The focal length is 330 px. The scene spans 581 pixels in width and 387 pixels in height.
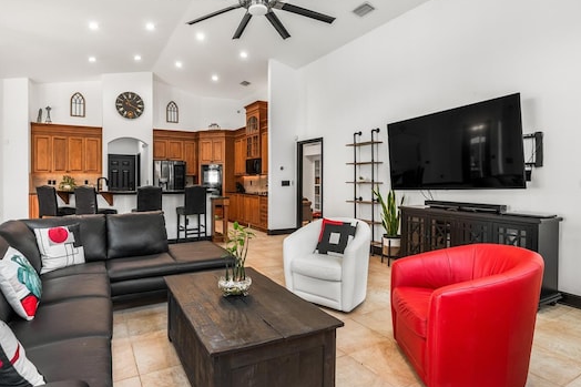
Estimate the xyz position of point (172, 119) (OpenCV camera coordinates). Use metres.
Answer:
(-3.40, -2.13, 9.12)

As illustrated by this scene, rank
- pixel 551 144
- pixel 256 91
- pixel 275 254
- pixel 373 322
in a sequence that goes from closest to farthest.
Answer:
pixel 373 322, pixel 551 144, pixel 275 254, pixel 256 91

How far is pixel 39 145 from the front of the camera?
23.7 ft

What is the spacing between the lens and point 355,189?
589 centimetres

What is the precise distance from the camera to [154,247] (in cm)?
345

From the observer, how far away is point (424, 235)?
14.2ft

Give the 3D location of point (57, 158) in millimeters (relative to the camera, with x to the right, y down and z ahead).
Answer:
(-5578, -847, 7416)

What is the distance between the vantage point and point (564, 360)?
2.46 metres

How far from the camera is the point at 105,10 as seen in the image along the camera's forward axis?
465 centimetres

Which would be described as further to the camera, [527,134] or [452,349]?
[527,134]

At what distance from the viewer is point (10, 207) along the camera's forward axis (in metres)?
6.96

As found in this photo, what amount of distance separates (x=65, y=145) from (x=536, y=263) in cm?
886

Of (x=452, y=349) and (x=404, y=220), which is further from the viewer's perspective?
(x=404, y=220)

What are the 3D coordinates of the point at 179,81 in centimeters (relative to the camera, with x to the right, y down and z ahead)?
(-298, -298, 845)

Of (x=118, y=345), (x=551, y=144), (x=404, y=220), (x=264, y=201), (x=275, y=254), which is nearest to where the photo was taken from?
(x=118, y=345)

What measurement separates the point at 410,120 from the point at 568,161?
5.77 feet

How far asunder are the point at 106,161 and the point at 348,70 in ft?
19.3

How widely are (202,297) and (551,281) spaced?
11.2 feet

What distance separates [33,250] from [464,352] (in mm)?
3169

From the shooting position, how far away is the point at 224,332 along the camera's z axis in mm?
1652

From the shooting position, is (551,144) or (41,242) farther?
(551,144)

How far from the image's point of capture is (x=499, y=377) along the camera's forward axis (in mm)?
1920

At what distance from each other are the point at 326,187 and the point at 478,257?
448 centimetres
